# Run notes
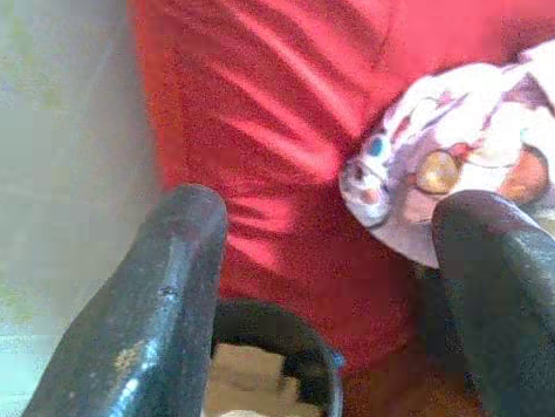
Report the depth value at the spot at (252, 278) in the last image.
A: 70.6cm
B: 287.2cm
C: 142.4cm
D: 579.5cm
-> A
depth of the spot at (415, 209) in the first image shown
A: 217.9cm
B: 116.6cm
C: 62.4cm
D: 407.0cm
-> C
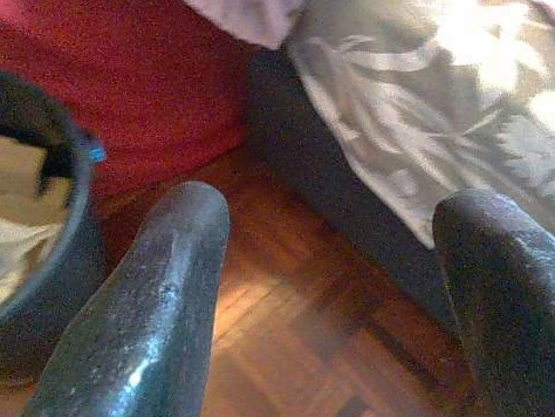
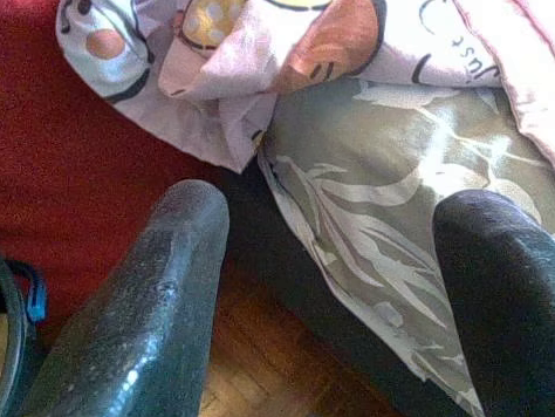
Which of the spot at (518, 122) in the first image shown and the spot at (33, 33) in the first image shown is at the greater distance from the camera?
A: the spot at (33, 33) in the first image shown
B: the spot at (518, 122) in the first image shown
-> B
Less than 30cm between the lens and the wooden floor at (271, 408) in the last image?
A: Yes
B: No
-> B
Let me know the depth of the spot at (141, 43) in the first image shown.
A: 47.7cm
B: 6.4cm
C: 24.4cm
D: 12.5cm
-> A
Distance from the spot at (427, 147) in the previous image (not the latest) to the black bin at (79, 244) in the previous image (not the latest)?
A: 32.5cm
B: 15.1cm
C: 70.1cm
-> A
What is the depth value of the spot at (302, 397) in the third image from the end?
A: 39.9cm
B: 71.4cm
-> B
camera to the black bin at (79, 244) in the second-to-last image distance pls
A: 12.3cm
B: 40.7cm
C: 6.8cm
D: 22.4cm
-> B
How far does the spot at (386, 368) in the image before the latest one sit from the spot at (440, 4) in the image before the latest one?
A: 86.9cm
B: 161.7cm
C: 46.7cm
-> C
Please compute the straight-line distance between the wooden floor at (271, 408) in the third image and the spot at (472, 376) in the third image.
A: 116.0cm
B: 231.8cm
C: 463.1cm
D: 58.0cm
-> D
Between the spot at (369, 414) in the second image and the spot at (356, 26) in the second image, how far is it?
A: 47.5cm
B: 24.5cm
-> A
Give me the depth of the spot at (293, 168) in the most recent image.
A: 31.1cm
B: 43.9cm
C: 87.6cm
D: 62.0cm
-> B
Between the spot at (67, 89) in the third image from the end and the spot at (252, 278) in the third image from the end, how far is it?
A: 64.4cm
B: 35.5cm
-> B
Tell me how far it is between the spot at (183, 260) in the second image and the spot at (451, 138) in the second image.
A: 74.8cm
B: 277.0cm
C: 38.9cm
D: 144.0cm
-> C
